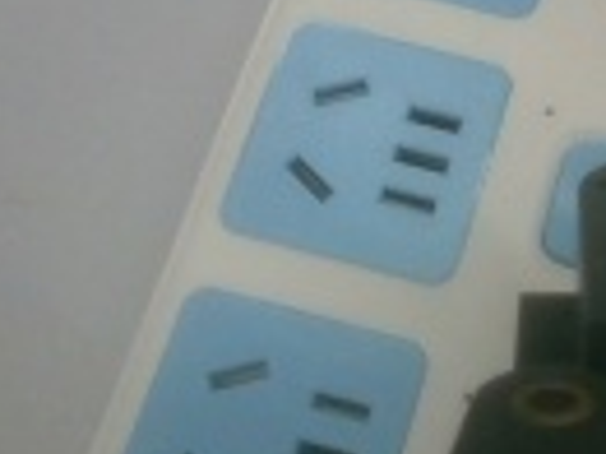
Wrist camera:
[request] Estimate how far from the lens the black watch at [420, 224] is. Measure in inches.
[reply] no black watch in this image
[request] How far back from the lens is the power strip at [358, 224]? Measure in inches.
[reply] 5.7 inches
[request] How far is it from the spot at [284, 127] over to the spot at [423, 442]? Measure in inches.
[reply] 1.9 inches
